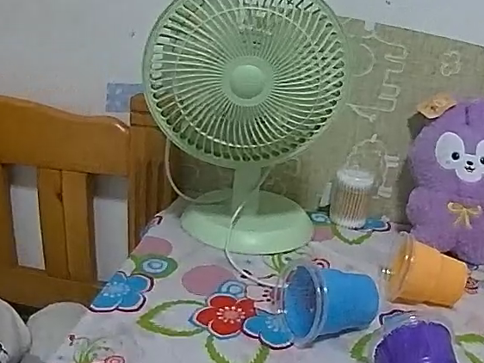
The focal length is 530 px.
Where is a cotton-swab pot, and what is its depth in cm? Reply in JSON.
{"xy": [353, 197], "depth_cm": 74.4}
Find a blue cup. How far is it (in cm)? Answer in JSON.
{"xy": [327, 304], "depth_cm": 47.0}
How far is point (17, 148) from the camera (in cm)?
73.1
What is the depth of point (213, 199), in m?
0.722
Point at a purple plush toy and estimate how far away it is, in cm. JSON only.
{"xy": [458, 178], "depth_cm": 67.5}
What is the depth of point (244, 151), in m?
0.571
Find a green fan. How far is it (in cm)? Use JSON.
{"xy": [245, 109], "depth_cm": 52.6}
